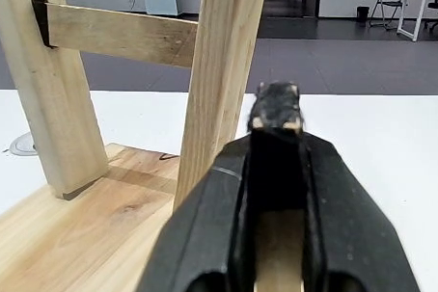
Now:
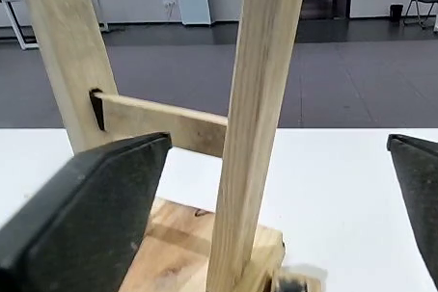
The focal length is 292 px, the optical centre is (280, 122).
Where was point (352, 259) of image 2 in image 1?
hidden
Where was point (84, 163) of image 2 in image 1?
on the gripper
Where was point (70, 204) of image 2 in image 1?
on the gripper
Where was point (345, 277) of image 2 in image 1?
hidden
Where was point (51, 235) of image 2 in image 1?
on the gripper
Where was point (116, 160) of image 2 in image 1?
on the gripper
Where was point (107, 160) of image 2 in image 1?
on the gripper
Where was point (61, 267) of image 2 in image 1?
on the gripper
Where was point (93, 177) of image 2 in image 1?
on the gripper
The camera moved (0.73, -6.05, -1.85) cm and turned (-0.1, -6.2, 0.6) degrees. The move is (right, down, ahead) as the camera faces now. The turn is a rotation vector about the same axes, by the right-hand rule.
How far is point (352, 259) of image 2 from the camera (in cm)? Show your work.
Same point in image 1: hidden, so can't triangulate
Estimated depth: about 24.6 cm
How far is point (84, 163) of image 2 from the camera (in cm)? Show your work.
Same point in image 1: it moves with the camera, so can't triangulate
Estimated depth: about 7.0 cm
